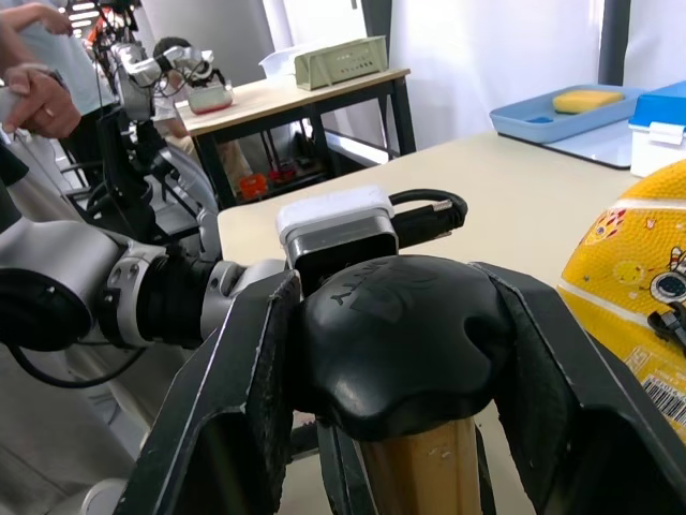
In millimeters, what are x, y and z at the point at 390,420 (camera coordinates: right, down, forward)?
(7, 25, 62)

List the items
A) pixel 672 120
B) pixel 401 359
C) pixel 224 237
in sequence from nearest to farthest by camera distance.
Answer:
pixel 401 359, pixel 672 120, pixel 224 237

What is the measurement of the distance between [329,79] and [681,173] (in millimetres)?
1368

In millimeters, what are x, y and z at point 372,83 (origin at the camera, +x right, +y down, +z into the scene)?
(96, -553, 1360)

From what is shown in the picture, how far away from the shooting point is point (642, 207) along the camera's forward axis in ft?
0.634

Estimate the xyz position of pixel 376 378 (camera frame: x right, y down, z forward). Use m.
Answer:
(0.005, 0.019, 0.064)

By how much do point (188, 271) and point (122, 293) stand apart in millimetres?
43

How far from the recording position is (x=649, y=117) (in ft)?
1.563

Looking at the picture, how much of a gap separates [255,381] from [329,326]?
1.6cm

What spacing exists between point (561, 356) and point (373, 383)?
0.029 metres

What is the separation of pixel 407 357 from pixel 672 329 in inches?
6.87

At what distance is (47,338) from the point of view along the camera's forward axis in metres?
0.256

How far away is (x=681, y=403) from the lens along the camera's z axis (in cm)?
17.0

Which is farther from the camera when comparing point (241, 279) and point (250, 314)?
point (241, 279)

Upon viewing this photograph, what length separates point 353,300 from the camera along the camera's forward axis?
0.074 meters

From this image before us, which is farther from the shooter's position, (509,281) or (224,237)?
(224,237)

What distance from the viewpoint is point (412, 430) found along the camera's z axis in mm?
63

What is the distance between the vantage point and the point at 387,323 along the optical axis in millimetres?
70

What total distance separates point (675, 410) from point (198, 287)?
0.845 feet

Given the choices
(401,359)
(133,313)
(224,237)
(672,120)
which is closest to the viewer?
(401,359)

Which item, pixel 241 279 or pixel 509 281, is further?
pixel 241 279

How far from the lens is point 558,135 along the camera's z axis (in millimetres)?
663

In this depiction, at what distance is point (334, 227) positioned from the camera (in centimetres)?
15.3
